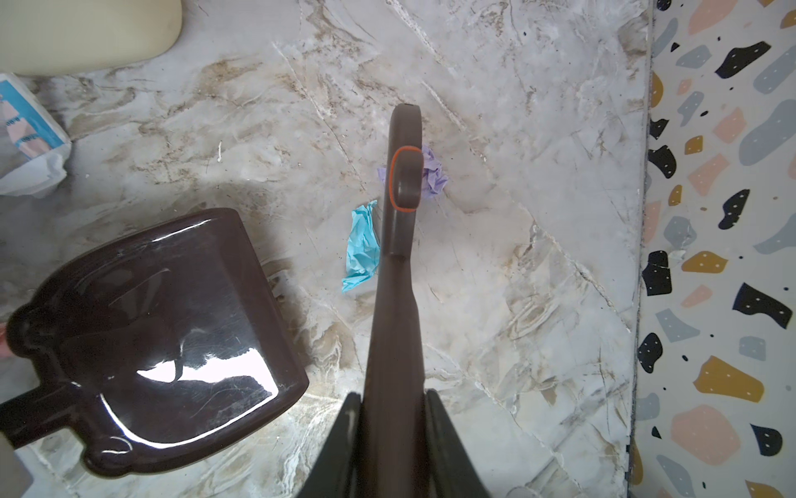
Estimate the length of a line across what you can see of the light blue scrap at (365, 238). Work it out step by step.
Real span ≈ 7.8 cm
Opposite edges: (359, 284), (370, 202)
Span in the image = √((370 - 359)² + (284 - 202)²) = 83 px
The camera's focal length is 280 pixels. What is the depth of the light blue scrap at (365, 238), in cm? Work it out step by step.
Distance from the camera = focal length · real span / span in the image = 280 · 7.8 / 83 = 26.3 cm
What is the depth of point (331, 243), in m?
0.283
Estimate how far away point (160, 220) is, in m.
0.257
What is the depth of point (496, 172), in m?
0.320
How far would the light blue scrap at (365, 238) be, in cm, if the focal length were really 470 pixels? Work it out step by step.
Distance from the camera = focal length · real span / span in the image = 470 · 7.8 / 83 = 44.2 cm
